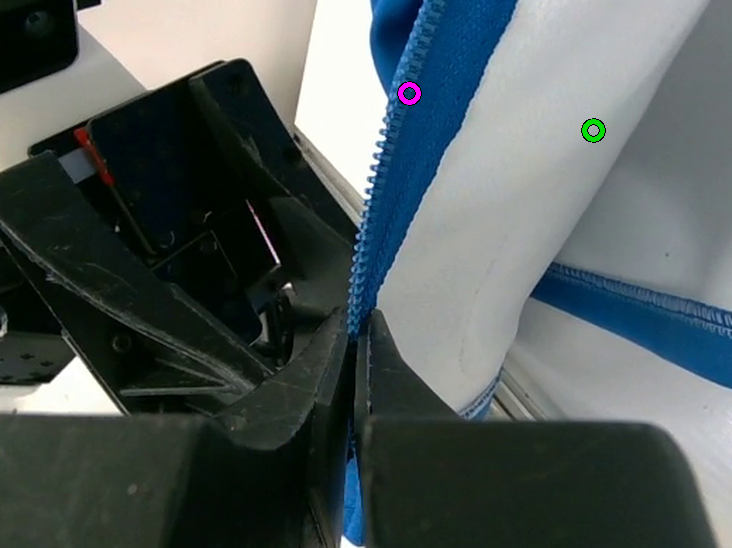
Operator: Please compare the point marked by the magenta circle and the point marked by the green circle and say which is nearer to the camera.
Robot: The point marked by the magenta circle
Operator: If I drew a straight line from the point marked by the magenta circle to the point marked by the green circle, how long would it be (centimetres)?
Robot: 7.9 centimeters
